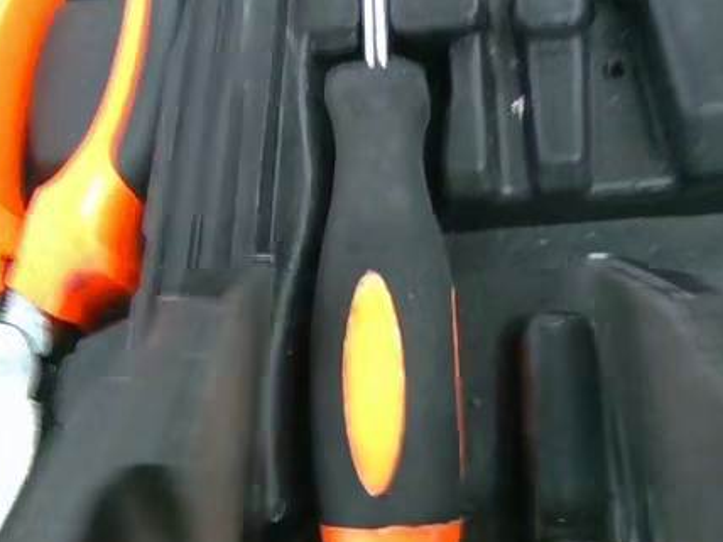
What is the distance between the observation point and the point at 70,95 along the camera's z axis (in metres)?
0.14

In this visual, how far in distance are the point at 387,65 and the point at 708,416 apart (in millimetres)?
79

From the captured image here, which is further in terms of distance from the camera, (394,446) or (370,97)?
(370,97)

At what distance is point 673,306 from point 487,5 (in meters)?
0.07

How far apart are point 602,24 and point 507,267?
0.05 meters

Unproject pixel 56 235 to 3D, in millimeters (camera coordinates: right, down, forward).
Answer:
(-52, -6, 115)

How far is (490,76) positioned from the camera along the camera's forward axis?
0.385 feet

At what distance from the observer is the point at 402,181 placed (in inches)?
4.32

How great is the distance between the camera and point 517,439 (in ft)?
0.35

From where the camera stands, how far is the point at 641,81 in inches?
4.44

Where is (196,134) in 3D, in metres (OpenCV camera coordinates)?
(-0.029, -0.024, 0.116)

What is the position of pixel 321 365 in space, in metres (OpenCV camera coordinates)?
(-0.006, 0.014, 0.102)

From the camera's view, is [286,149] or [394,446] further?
[286,149]

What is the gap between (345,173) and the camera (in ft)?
0.37

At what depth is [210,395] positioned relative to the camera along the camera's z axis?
72 millimetres

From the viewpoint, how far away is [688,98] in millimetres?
104

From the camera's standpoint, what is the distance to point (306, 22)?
0.13 m

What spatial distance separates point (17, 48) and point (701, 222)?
0.457ft

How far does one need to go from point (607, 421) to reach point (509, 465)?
17 millimetres
